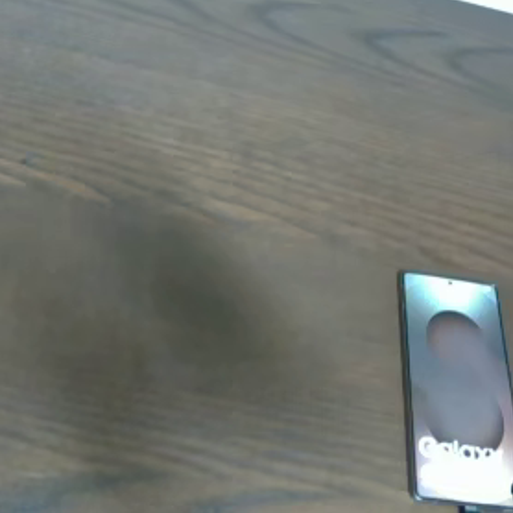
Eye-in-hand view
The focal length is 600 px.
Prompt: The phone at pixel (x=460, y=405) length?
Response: approximately 15.8 cm

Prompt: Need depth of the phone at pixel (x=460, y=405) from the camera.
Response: approximately 40.3 cm

